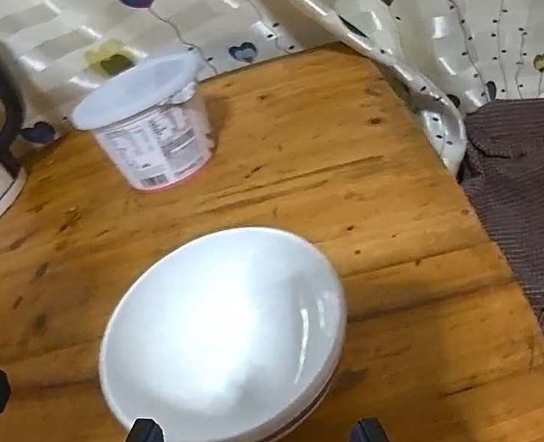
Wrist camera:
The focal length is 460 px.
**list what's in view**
bowl, plastic tub with lid, wooden table, patterned curtain, dark cloth, gripper tips, part of a black and white item at left edge

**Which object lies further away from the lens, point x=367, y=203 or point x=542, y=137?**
Point x=542, y=137.

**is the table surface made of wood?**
Yes, it's a wooden surface.

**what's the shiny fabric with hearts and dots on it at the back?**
It looks like a curtain or a similar hanging cloth.

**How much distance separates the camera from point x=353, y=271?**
10.6 in.

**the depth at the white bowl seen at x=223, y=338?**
8.8 in.

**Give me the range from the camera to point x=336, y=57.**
20.4 in.

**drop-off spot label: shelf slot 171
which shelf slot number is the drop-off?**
The drop-off is shelf slot 171.

